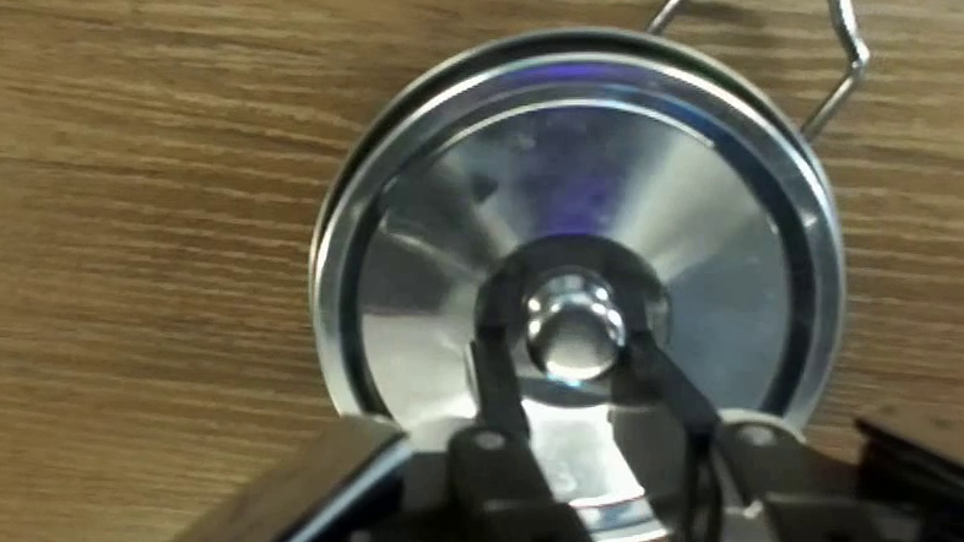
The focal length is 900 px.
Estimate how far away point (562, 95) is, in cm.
16.2
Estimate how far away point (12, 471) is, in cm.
24.2
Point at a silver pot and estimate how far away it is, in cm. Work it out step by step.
Location: (579, 133)
Endpoints: (329, 193), (829, 188)
Size in the image = √((829 - 329)² + (193 - 188)²) = 500 px
Real size ≈ 9.4 cm
Distance = focal length · real size / size in the image = 900 · 9.4 / 500 = 16.9 cm
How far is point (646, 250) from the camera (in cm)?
17.2
